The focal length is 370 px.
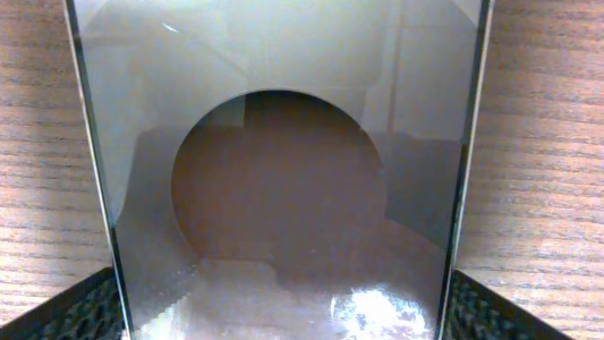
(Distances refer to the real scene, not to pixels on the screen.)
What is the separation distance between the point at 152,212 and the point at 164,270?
1.5 cm

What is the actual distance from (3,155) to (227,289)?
62 millimetres

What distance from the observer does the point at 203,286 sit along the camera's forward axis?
0.087 m

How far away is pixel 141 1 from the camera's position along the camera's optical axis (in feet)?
0.210

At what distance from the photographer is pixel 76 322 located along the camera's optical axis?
0.074m

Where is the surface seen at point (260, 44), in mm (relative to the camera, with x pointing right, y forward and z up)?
(-8, 67, 23)

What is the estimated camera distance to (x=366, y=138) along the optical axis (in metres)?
0.075

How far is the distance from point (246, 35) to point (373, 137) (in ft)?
0.104

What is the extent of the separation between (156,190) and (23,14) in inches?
1.85

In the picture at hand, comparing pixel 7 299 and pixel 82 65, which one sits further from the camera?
pixel 7 299

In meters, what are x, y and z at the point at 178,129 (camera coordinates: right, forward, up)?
(-0.025, 0.073, 0.008)

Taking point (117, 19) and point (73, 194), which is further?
point (73, 194)

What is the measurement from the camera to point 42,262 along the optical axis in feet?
0.305

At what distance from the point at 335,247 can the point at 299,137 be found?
0.087 feet

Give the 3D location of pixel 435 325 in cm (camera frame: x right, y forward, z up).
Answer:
(3.2, 9.2, -3.8)

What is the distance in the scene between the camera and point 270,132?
2.92 inches

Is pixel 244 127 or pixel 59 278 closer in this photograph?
pixel 244 127

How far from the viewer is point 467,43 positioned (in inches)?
2.71

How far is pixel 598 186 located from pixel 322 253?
6.9cm

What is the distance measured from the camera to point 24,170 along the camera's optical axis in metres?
0.085

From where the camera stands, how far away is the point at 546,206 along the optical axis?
3.68 inches
